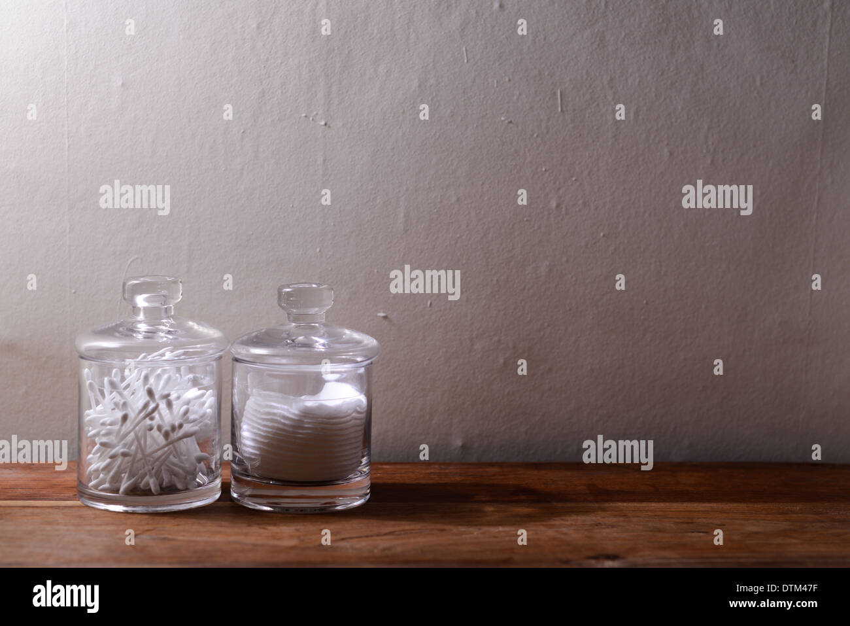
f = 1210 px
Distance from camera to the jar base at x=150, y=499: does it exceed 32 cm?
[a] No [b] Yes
b
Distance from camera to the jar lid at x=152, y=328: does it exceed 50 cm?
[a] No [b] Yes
b
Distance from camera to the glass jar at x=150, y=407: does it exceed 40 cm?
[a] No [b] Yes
b
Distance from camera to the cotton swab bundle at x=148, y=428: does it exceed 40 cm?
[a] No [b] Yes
b
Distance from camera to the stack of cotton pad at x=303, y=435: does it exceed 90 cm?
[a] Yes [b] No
b
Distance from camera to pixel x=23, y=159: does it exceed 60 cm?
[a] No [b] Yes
b
